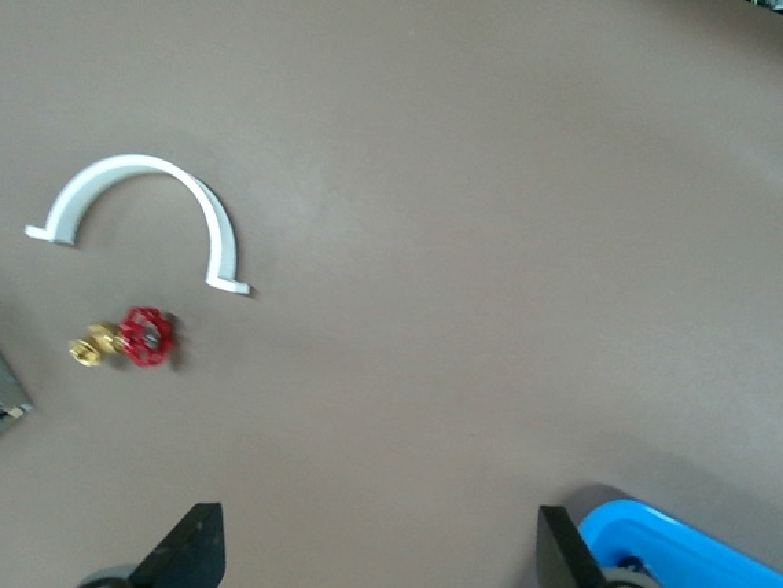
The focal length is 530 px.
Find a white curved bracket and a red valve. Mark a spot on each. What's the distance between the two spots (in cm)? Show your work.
White curved bracket: pixel (99, 176), depth ≈ 45.6 cm
Red valve: pixel (144, 327), depth ≈ 43.5 cm
Gap across the image ≈ 14.0 cm
Depth gap = 45.6 − 43.5 = 2.1 cm
Distance = √(gap across the image² + depth gap²) = √(14.0² + 2.1²) = 14.2 cm
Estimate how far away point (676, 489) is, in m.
0.425
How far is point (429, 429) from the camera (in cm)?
44.8
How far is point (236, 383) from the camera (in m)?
0.466
